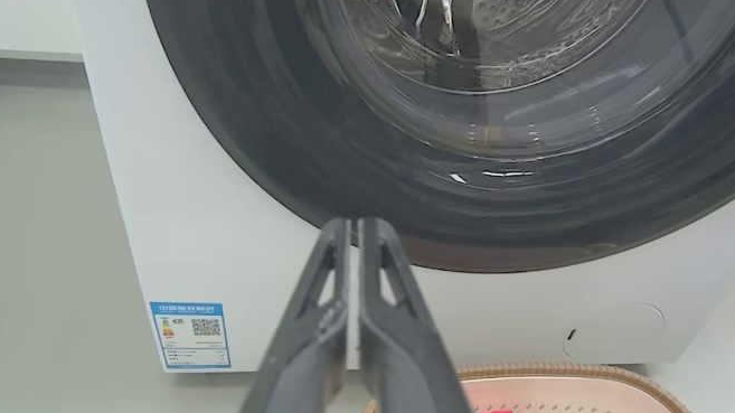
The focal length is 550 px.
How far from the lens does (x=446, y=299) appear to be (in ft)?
1.907

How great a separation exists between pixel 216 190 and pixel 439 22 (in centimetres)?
22.9

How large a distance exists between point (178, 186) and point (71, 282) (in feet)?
0.998

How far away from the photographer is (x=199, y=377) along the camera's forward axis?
23.46 inches

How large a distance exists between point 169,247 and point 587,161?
373 mm

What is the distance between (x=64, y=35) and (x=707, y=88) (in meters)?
0.965

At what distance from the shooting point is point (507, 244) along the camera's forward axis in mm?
479

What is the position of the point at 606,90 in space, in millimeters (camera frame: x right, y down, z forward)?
(191, -92, 439)

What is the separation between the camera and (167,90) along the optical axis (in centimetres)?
41.1

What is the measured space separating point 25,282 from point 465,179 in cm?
55.1

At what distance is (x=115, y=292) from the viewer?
2.157 feet

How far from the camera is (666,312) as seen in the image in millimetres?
613

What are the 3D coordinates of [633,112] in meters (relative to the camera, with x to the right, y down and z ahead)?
(0.210, -0.074, 0.435)

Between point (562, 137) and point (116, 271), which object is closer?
point (562, 137)

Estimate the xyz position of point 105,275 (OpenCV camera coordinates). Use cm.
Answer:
(-32.9, 8.8, 67.6)

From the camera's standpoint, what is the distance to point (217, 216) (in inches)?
19.10

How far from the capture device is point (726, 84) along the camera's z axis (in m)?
0.411

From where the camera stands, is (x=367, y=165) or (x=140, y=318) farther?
(x=140, y=318)

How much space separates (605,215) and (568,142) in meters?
0.073

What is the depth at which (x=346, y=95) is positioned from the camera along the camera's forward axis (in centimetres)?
40.0

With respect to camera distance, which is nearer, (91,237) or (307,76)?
(307,76)
